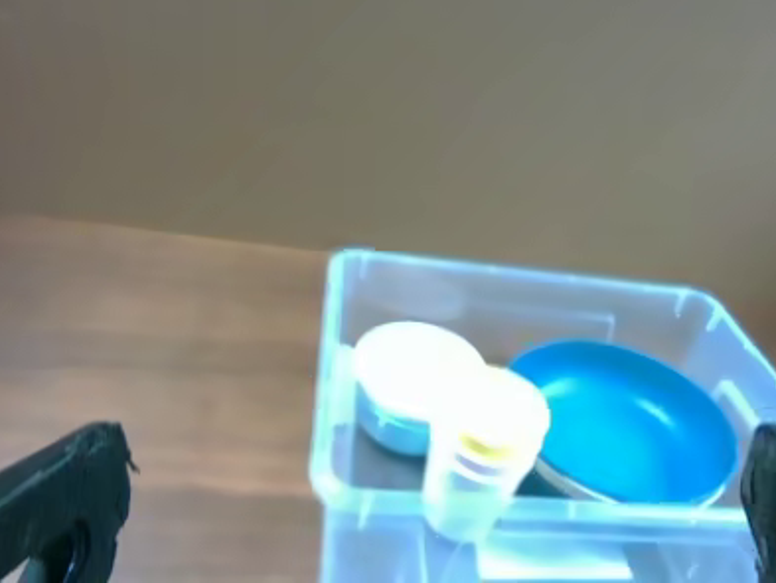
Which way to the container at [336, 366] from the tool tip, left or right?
left
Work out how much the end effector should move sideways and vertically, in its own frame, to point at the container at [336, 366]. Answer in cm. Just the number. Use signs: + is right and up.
-7.4, -21.6
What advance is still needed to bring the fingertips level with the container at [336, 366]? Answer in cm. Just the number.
29.5
